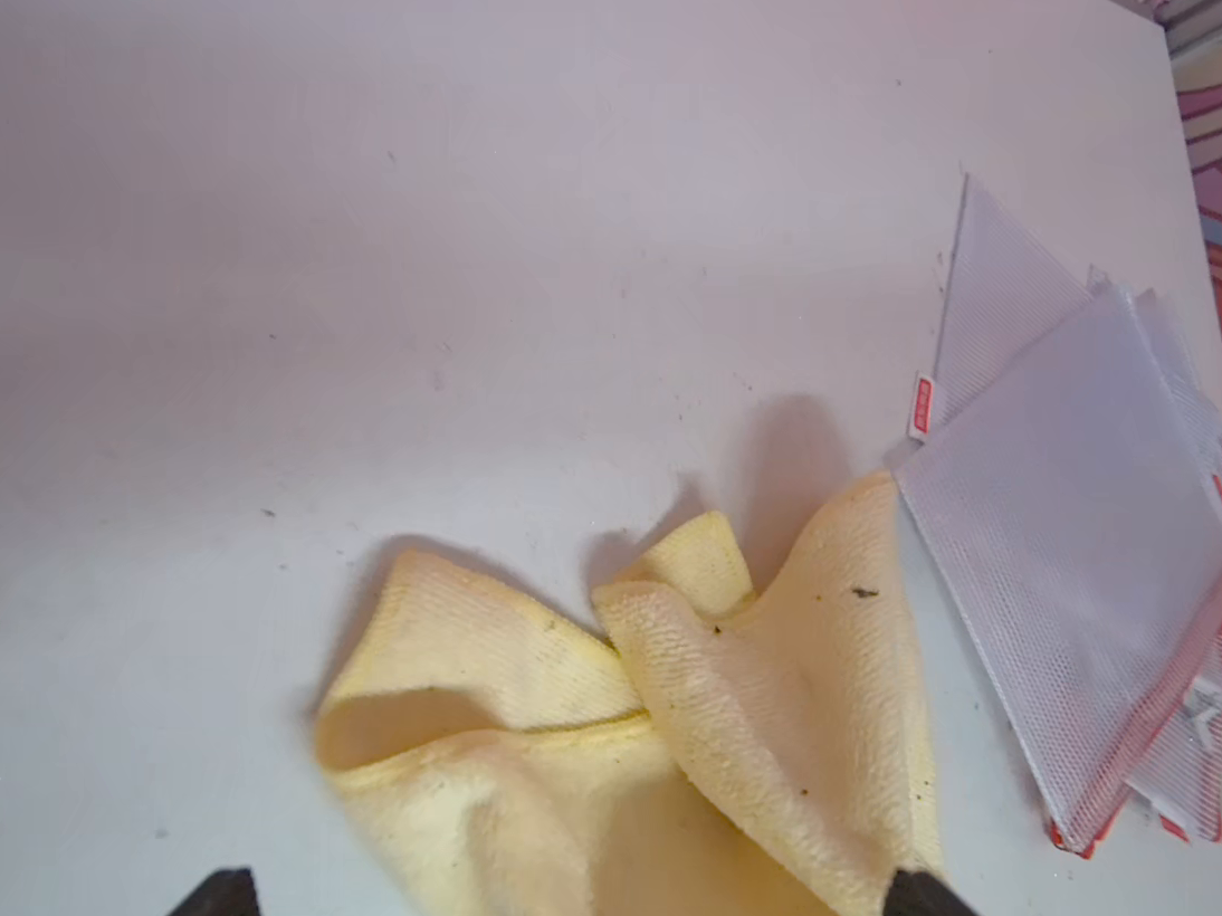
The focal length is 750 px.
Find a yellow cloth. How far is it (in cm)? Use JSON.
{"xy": [645, 818], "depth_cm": 22.9}
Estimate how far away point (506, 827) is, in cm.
19.8
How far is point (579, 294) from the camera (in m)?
0.25
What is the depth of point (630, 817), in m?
0.23
